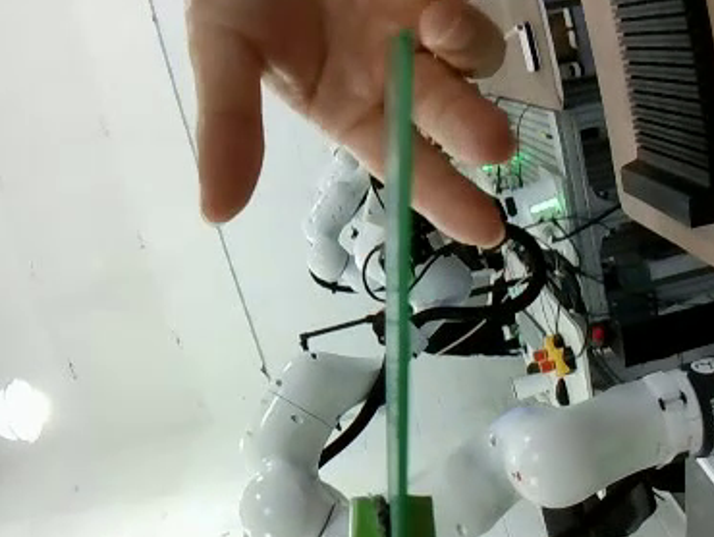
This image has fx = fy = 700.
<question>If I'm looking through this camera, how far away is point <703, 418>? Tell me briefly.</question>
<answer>0.75 m, roughly.</answer>
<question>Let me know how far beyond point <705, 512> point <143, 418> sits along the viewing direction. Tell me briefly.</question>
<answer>About 4.44 m further away.</answer>
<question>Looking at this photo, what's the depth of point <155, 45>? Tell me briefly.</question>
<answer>Maybe 4.47 m.</answer>
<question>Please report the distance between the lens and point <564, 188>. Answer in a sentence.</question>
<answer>That's 1.82 m.</answer>
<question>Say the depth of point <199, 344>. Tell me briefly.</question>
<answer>Around 5.27 m.</answer>
